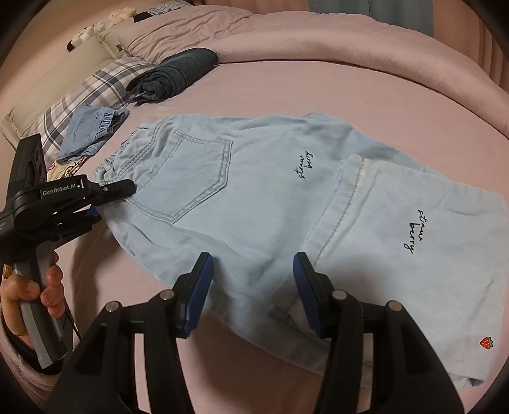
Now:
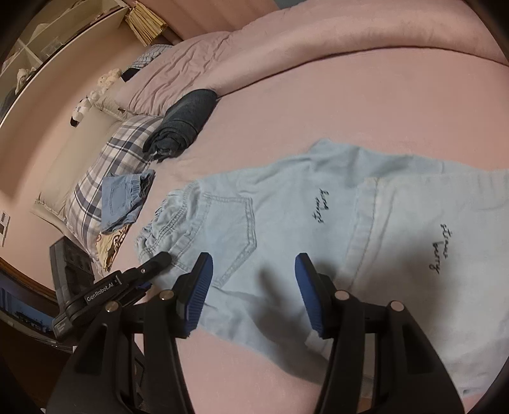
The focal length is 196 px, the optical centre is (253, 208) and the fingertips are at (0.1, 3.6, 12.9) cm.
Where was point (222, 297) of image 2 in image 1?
[173, 235]
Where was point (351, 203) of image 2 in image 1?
[333, 173]
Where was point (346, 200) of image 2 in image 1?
[329, 168]
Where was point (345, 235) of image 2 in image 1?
[325, 197]
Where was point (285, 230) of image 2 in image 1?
[262, 175]
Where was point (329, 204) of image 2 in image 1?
[312, 165]
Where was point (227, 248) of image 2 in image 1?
[192, 183]
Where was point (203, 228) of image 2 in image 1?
[167, 164]
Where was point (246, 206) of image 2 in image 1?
[225, 146]
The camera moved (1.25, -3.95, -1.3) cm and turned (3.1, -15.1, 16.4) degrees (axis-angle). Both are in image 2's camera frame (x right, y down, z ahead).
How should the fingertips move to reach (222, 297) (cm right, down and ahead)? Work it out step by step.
Match in image 1: (173, 235)
Lens distortion: too large to triangulate
Estimated depth ≈ 15.8 cm
Right of the camera ≈ -2.7 cm
Down from the camera ≈ 7.8 cm
Offset = (right, down, depth) − fingertips = (-2.7, 7.8, 15.8) − (0.1, 3.6, 12.9) = (-2.8, 4.2, 2.9) cm
Between the fingers? no
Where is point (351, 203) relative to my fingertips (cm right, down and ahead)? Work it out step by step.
Match in image 1: (333, 173)
Lens distortion: too large to triangulate
Estimated depth ≈ 12.9 cm
Right of the camera ≈ 7.0 cm
Down from the camera ≈ -0.3 cm
Offset = (right, down, depth) − fingertips = (7.0, -0.3, 12.9) − (0.1, 3.6, 12.9) = (6.9, -3.9, 0.0) cm
Between the fingers? no
